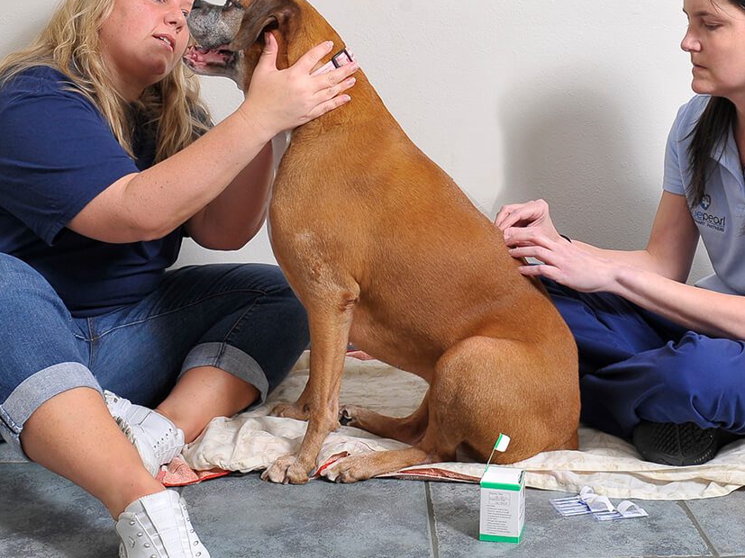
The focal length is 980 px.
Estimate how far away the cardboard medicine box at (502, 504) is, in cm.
178.0
